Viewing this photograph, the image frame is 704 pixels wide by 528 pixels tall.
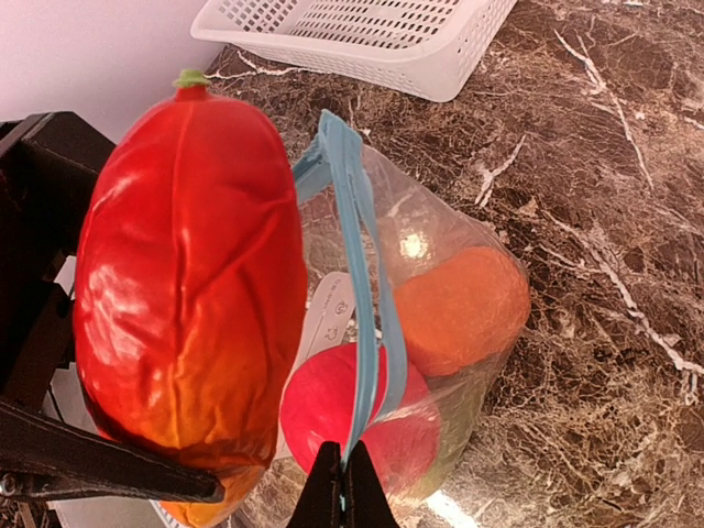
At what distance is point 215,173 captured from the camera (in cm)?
7.0

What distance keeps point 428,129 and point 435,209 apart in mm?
76

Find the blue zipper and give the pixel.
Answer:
(359, 253)

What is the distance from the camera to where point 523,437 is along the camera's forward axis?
0.21 meters

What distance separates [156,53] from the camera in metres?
0.47

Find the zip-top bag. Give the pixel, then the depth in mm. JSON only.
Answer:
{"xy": [439, 219], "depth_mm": 272}

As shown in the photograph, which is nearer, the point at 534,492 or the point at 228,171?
the point at 228,171

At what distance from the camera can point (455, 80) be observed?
261 mm

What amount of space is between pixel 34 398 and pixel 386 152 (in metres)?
0.30

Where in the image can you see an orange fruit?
[462,310]

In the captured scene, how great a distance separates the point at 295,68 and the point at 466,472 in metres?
0.44

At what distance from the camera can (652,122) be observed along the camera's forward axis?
20.5 centimetres

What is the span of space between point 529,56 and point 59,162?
0.34m

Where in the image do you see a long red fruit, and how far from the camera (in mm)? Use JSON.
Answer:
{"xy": [187, 276], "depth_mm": 66}

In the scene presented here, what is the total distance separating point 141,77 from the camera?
476 mm

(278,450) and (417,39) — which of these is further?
(417,39)

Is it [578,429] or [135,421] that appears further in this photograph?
[578,429]

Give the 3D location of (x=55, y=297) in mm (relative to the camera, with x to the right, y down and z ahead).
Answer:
(-103, 12, 109)

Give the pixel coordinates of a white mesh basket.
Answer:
(363, 44)

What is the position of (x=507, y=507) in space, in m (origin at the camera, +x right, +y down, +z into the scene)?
(0.112, 0.164, 0.201)

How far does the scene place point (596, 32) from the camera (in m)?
0.24

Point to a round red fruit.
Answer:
(325, 403)

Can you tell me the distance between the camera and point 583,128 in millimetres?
234
